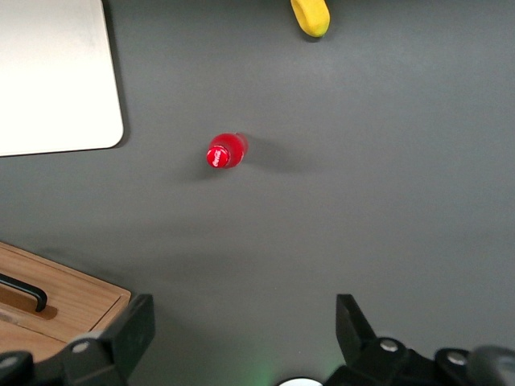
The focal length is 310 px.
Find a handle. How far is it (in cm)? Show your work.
Pixel: (8, 281)
Opposite edges: (7, 276), (45, 305)
Apparent size = sqrt((45 - 7)^2 + (305 - 276)^2) = 48 px
Physical size: about 8.1 cm
Distance = focal length * physical size / apparent size = 310 * 8.1 / 48 = 52.3 cm
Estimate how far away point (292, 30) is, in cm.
52.9
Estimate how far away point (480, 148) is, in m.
0.563
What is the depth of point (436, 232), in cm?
59.7
